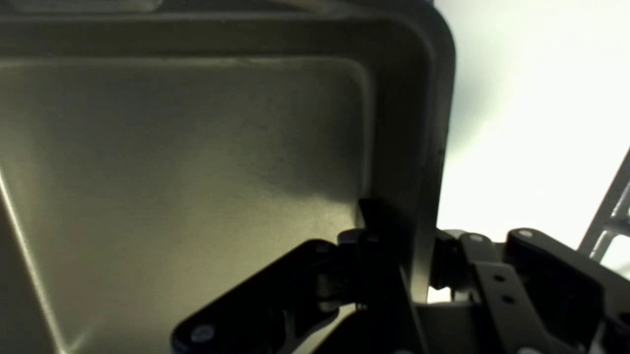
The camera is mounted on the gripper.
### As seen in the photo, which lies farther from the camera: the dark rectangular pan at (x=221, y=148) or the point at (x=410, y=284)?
I'd go with the dark rectangular pan at (x=221, y=148).

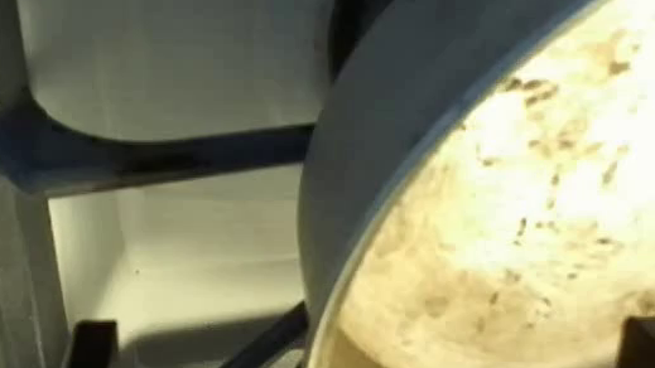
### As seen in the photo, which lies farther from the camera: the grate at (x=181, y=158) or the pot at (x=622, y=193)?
I'd go with the pot.

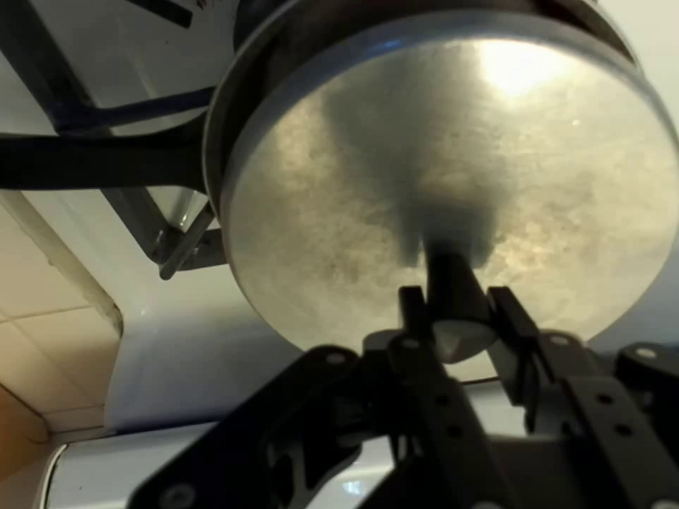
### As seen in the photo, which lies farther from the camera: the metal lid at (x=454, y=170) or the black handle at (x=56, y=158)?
I'd go with the black handle.

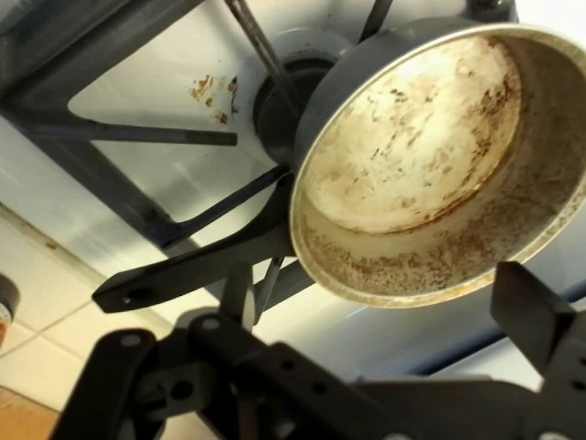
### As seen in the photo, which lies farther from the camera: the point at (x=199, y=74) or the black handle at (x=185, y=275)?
I'd go with the point at (x=199, y=74).

